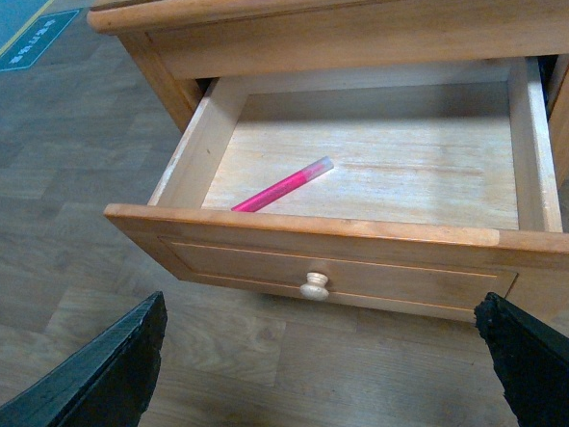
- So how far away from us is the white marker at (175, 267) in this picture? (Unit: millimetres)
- No white marker in view
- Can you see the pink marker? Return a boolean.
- True
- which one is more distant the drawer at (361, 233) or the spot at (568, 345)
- The drawer at (361, 233)
